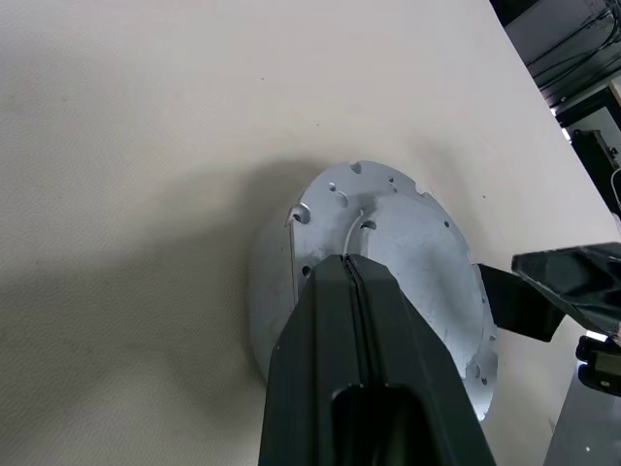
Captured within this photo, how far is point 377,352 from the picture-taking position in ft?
0.198

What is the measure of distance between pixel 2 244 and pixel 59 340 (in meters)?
0.027

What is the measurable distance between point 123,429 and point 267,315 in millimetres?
46

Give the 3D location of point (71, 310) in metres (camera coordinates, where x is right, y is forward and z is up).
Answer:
(-0.060, 0.095, -0.019)

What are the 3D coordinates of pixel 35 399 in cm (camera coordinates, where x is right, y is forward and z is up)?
(-6.2, 8.6, -3.8)

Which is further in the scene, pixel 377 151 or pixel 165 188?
pixel 377 151

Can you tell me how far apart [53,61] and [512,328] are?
198 mm

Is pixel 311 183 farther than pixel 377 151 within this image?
No

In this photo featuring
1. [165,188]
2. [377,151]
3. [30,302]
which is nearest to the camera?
[30,302]

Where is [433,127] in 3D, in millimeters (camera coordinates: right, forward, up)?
(79, 245, 69)

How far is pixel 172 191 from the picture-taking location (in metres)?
0.120

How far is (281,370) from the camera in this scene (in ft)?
0.202

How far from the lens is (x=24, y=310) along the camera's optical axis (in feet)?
0.292

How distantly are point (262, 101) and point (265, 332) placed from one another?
0.094 m

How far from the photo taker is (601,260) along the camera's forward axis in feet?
0.437

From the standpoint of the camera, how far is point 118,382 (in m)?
0.096

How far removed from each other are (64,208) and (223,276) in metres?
0.048

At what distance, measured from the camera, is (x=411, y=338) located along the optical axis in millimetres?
63

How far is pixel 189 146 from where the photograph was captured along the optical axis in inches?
5.07

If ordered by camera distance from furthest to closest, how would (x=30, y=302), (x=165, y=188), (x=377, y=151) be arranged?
(x=377, y=151)
(x=165, y=188)
(x=30, y=302)

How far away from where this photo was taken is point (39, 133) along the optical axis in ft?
0.333

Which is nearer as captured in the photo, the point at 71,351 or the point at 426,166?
the point at 71,351

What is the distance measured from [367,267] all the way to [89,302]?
0.234 ft
